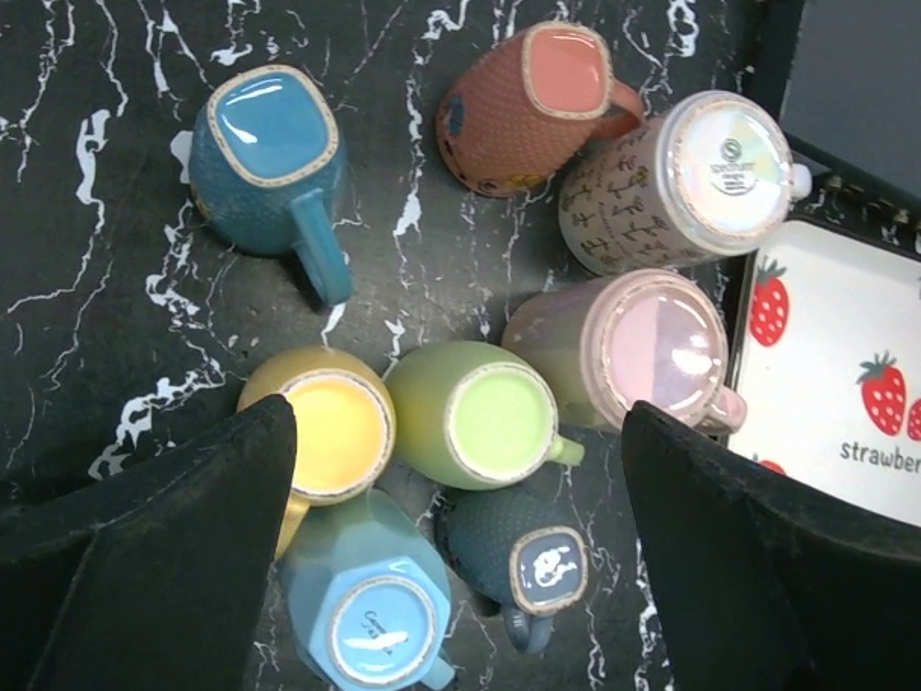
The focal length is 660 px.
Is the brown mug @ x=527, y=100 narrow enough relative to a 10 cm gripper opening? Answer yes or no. yes
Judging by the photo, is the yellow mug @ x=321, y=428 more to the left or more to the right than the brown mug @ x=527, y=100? left
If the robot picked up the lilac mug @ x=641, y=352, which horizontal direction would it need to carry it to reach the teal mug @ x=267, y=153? left
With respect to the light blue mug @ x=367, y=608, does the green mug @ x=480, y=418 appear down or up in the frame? up
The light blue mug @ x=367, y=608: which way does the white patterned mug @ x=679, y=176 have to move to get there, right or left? left
